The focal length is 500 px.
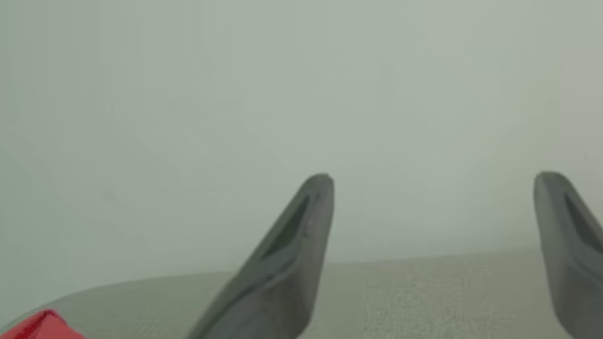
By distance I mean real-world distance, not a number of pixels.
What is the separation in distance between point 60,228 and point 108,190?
0.271 feet

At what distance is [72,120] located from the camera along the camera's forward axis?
24.81 inches

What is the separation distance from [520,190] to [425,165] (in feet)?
0.397

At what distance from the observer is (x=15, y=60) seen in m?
0.619

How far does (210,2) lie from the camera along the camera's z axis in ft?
1.845

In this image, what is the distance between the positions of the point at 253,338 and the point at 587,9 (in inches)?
21.97

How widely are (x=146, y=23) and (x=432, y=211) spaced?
1.248 feet

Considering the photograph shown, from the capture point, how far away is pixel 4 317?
2.398 feet

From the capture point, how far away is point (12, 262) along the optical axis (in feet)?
2.304

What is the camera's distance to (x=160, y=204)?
0.645m

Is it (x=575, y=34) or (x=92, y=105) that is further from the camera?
(x=92, y=105)

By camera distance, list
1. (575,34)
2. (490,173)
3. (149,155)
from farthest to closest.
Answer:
(149,155)
(490,173)
(575,34)

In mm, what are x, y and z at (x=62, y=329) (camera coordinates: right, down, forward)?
(-134, 92, 321)

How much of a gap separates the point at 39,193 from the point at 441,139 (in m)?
0.477

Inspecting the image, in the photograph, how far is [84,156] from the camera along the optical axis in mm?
641

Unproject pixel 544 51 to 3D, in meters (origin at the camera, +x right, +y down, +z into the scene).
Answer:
(0.269, -0.134, 0.511)

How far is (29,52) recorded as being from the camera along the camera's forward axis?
2.014ft

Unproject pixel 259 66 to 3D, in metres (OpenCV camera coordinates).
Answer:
(-0.042, -0.113, 0.573)

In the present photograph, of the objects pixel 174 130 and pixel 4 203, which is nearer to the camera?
pixel 174 130

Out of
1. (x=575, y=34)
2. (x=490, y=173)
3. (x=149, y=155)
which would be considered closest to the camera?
(x=575, y=34)

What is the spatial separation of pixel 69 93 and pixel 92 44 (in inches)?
2.51

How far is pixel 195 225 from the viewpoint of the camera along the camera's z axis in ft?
2.121
